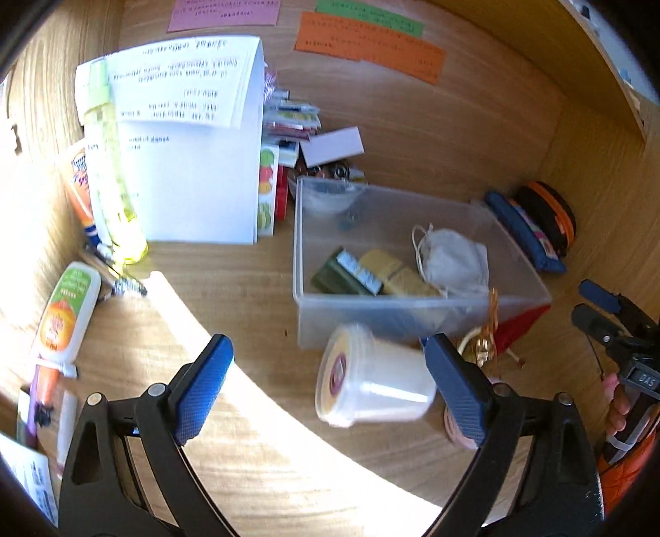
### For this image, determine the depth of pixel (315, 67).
253 mm

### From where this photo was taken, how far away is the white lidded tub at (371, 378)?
129 mm

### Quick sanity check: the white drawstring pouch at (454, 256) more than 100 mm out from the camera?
yes

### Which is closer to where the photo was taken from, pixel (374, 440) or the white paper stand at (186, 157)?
pixel (374, 440)

